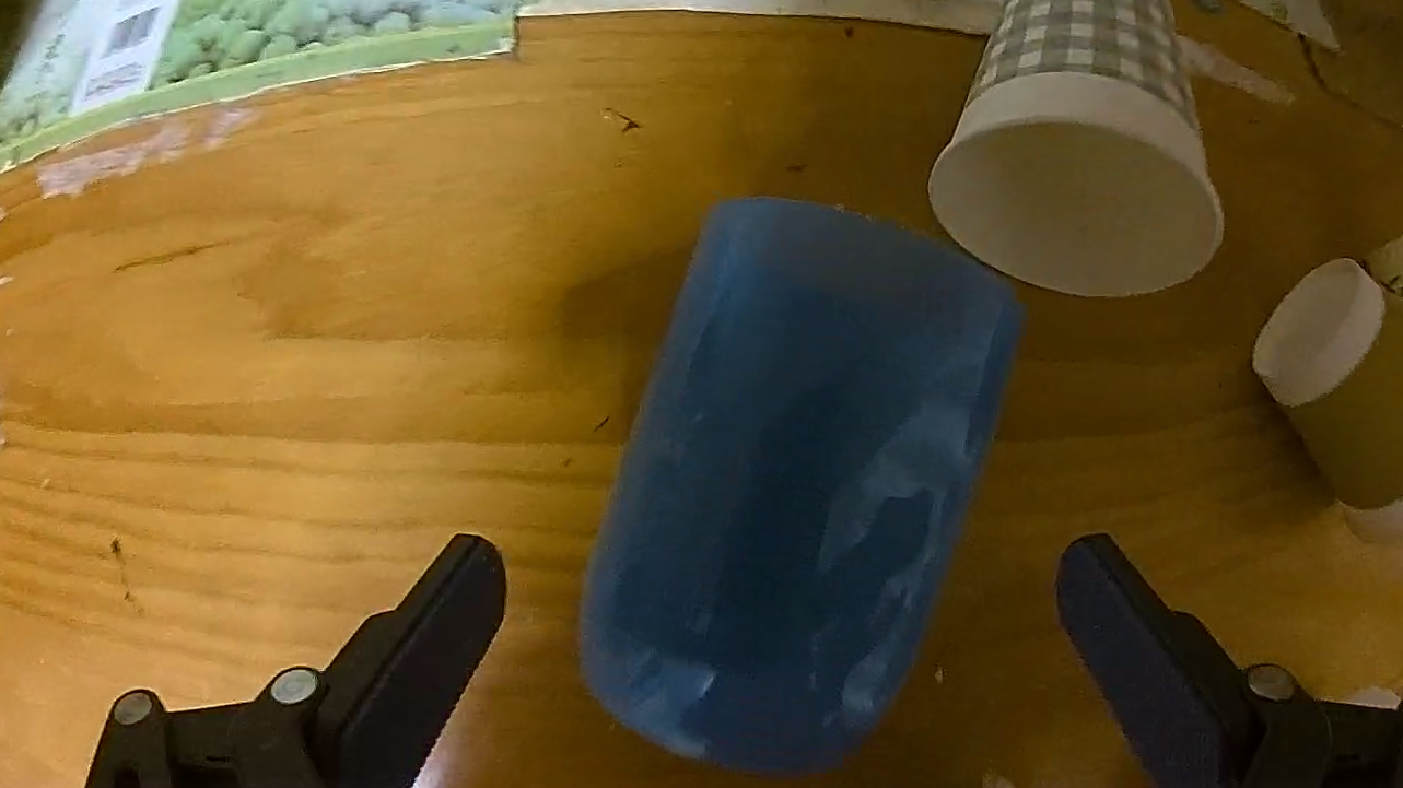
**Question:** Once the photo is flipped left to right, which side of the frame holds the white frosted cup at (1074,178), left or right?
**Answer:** Left.

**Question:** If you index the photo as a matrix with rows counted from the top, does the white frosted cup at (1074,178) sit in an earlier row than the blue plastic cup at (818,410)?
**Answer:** Yes.

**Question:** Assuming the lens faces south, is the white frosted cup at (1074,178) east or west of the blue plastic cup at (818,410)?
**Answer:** West.

